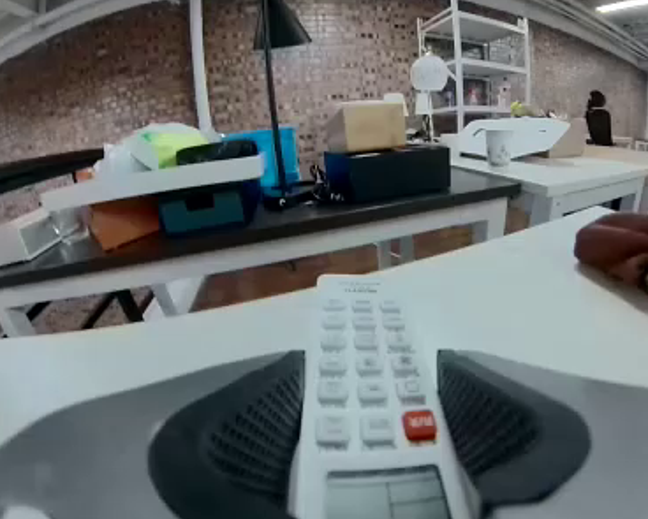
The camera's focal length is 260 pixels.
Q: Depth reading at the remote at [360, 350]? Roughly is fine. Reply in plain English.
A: Roughly 99 mm from the viewpoint.
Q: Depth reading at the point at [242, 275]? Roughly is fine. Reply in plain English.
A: Roughly 1886 mm from the viewpoint.
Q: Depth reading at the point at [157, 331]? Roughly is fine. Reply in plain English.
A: Roughly 181 mm from the viewpoint.
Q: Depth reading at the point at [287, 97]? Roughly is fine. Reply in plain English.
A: Roughly 2146 mm from the viewpoint.
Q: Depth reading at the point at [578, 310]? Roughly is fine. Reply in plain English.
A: Roughly 128 mm from the viewpoint.
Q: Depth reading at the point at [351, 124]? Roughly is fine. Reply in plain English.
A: Roughly 414 mm from the viewpoint.
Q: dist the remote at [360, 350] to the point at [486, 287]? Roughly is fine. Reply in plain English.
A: Approximately 128 mm.
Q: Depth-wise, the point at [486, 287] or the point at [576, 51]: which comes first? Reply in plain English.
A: The point at [486, 287] is closer.
